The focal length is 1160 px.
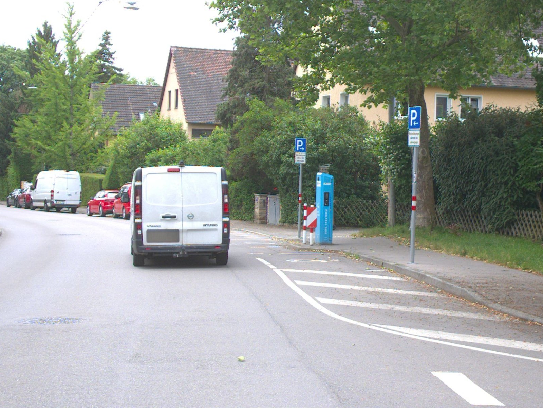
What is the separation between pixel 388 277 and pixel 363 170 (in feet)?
72.0

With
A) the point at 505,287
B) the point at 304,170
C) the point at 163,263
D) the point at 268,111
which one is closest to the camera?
the point at 505,287

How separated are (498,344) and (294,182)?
32.1 meters

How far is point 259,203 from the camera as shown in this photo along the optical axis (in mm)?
48760

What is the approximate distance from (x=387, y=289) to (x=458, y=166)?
48.7 feet

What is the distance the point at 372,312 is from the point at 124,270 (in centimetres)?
775

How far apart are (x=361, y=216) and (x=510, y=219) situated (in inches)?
487

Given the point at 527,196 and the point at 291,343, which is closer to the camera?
the point at 291,343

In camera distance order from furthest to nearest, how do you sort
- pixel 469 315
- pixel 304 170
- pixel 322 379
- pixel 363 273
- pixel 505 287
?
1. pixel 304 170
2. pixel 363 273
3. pixel 505 287
4. pixel 469 315
5. pixel 322 379

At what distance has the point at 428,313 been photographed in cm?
1481

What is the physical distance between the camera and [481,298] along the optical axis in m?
16.1

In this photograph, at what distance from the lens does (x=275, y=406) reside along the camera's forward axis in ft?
27.0

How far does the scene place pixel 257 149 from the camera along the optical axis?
45610mm

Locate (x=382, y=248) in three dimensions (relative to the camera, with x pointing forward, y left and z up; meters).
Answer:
(27.39, -2.60, -1.04)

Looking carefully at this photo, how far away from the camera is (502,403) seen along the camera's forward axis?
28.4ft

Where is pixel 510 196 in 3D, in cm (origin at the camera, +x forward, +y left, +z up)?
(3044, -624, 19)

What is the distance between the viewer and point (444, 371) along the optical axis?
33.0 ft

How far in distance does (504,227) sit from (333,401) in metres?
23.0

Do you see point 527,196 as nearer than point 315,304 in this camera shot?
No

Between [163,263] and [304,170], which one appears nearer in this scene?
[163,263]

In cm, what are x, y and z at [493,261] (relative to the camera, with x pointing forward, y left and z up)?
(2322, -443, -113)

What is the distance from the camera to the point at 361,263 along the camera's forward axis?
24042 millimetres

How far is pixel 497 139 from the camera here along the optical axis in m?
31.0
